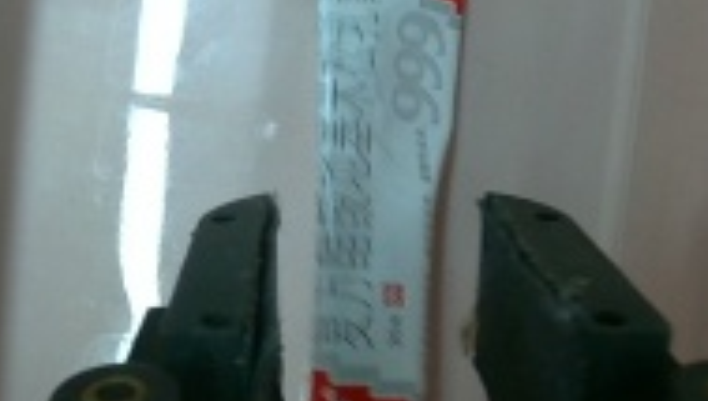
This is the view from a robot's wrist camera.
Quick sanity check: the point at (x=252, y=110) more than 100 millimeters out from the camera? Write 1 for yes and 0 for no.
1
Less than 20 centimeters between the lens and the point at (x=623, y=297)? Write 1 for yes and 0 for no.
1
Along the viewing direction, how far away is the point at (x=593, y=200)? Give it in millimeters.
162
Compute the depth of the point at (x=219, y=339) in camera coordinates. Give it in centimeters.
7.3
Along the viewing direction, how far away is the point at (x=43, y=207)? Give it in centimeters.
16.2
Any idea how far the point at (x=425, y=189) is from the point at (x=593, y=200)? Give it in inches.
1.3
